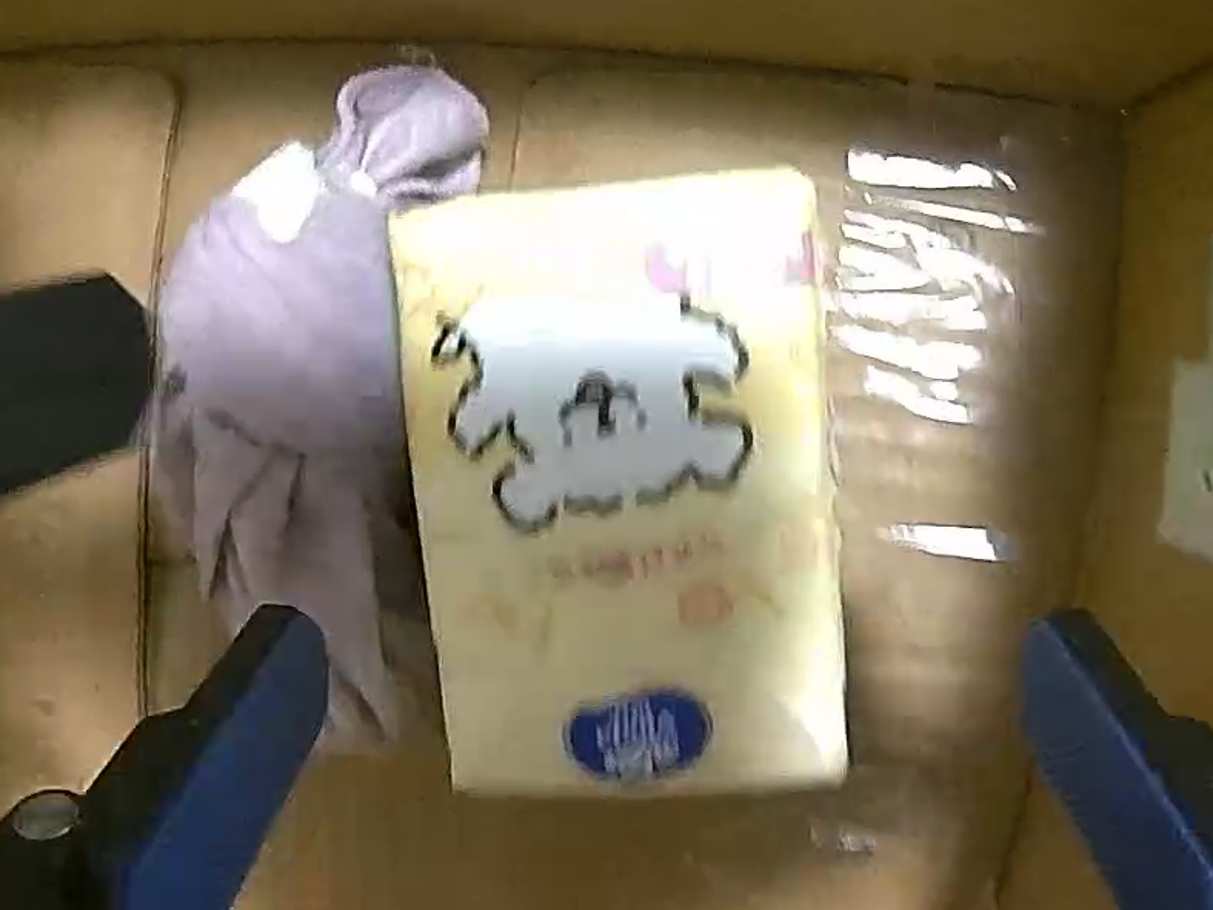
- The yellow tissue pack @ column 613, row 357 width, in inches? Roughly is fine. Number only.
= 2
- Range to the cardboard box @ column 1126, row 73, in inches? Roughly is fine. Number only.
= 6
